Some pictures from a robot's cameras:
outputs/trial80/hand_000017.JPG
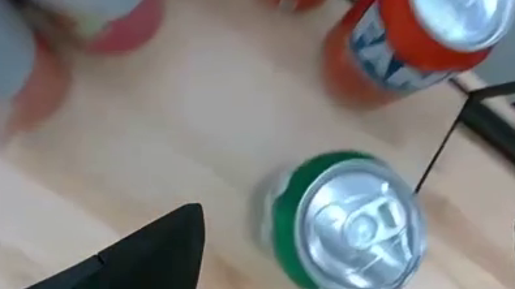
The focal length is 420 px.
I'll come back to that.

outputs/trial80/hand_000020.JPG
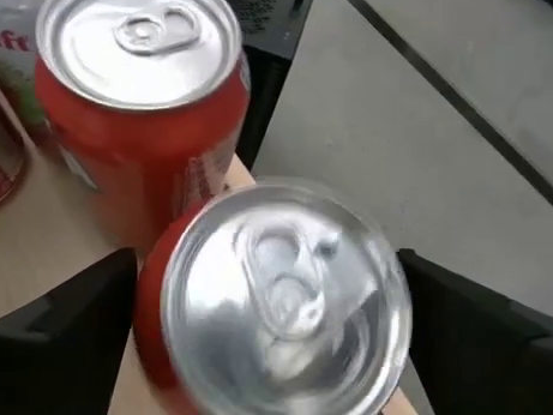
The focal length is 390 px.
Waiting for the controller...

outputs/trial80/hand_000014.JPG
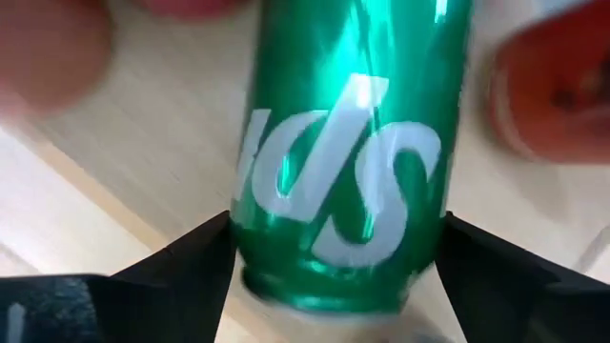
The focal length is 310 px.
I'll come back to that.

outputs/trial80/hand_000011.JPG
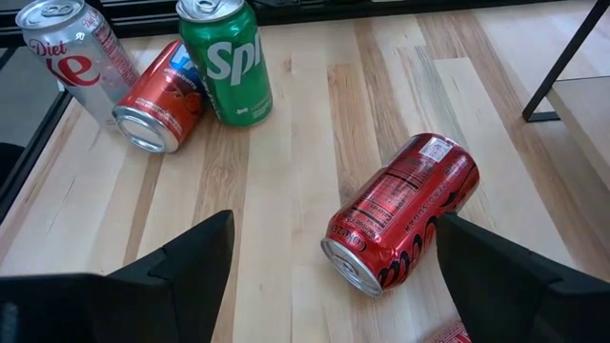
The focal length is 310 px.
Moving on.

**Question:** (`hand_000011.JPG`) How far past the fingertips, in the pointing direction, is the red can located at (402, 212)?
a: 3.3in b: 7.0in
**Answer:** a

